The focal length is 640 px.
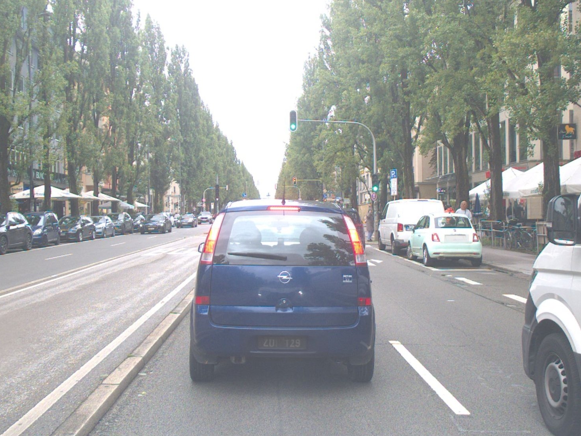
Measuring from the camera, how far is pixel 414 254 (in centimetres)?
2076

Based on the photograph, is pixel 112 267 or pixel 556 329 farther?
pixel 112 267

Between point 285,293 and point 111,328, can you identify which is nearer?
point 285,293

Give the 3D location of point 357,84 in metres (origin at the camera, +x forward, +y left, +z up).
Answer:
(51.64, -5.47, 10.29)

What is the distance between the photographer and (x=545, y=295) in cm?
481

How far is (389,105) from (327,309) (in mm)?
49065

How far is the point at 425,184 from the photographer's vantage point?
72.3m

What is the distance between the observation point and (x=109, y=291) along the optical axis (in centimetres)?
1142

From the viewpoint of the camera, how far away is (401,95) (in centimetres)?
4368

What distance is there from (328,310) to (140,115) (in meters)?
72.7

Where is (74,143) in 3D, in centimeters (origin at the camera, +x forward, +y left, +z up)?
(5281, 1794, 592)

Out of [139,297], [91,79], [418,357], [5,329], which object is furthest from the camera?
[91,79]

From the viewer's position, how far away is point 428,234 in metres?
18.7

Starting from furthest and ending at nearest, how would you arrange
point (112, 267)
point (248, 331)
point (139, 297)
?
1. point (112, 267)
2. point (139, 297)
3. point (248, 331)

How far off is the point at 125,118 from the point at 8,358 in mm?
66286

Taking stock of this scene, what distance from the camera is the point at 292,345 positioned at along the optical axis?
5229 millimetres

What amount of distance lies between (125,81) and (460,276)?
172 feet

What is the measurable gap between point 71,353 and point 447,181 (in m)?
56.8

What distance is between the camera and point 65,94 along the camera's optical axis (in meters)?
47.7

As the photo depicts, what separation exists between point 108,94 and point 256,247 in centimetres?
6620

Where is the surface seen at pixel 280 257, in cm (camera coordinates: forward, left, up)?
(535, 8, -31)

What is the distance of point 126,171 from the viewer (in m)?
67.5

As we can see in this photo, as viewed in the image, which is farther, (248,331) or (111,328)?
(111,328)
